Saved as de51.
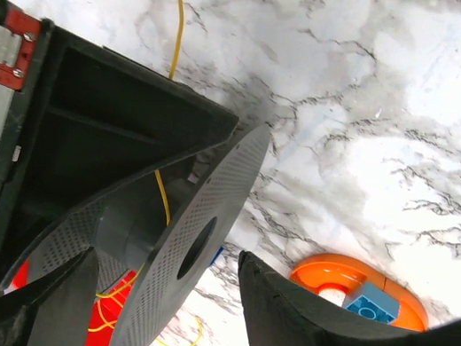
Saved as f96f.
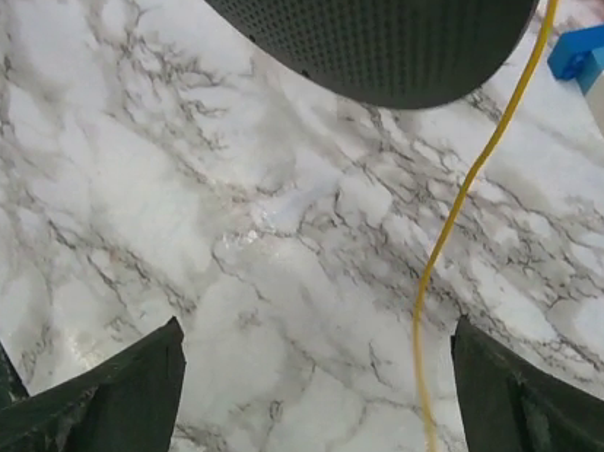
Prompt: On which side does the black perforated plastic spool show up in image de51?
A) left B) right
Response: A

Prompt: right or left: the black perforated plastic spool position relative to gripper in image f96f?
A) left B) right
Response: B

